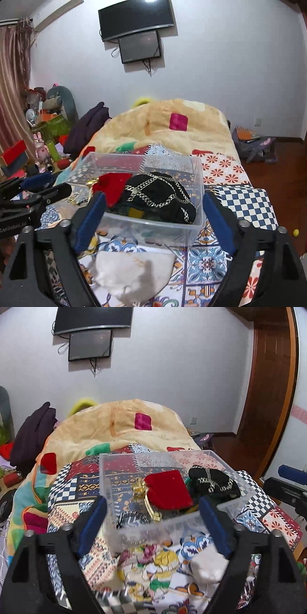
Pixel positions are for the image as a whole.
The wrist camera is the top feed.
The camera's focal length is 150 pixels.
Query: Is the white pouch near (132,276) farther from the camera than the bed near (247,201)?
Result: No
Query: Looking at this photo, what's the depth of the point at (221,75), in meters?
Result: ~1.153 meters
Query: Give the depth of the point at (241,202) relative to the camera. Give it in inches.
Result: ~9.8 inches
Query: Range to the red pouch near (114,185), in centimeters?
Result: ~23.6 centimeters
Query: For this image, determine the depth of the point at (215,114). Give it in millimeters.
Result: ~681 millimeters
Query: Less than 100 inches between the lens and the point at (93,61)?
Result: Yes
